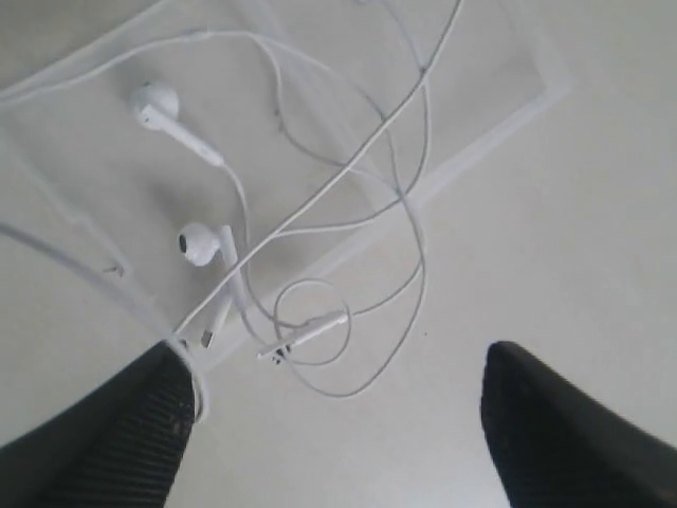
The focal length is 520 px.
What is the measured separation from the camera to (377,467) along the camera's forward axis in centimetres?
22.3

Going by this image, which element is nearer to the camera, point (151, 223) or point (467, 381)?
point (151, 223)

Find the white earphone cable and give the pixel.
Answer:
(199,245)

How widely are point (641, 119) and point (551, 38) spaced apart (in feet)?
0.195

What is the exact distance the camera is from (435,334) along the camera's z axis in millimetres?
224

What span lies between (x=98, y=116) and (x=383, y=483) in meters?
0.184

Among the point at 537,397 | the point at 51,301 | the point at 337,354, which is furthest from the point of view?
the point at 337,354

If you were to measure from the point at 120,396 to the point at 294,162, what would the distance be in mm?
125

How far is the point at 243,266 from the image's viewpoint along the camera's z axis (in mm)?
197

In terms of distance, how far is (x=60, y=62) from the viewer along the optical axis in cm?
17.7

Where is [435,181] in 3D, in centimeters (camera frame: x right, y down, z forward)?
(4.1, -2.2, 21.7)

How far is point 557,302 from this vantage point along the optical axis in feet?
0.784

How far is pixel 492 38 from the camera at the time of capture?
0.218 meters

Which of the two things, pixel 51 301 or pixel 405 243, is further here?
pixel 405 243

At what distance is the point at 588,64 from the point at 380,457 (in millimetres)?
194

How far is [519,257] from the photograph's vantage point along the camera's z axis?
0.759 feet

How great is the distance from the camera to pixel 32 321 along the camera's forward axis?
182mm

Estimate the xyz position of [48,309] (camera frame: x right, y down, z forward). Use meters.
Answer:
(-0.100, 0.027, 0.183)
